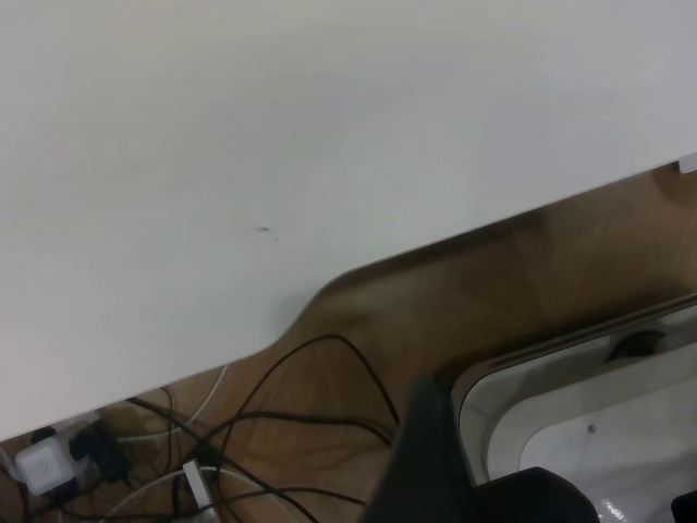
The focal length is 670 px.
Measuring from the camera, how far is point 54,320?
0.328 m

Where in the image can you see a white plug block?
(41, 466)

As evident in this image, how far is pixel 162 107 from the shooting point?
342 mm

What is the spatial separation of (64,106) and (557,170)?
25.3 centimetres

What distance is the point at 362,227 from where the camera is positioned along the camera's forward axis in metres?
0.338

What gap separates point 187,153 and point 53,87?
0.247 feet

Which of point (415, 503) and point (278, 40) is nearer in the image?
point (415, 503)

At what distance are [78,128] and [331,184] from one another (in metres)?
0.130

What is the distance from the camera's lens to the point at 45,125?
0.339m

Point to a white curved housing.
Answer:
(566, 404)

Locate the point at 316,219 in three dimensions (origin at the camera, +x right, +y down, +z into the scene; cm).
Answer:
(-2.0, -2.5, 33.8)

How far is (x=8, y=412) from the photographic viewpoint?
1.056 feet

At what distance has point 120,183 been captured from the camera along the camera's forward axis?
1.106 feet

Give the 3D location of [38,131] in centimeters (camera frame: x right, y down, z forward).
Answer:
(-15.9, -7.0, 33.9)

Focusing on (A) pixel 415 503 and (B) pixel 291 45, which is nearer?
(A) pixel 415 503

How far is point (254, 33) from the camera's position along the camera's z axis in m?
0.349

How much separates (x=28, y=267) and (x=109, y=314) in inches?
1.81

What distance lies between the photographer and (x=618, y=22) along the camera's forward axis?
35.7cm
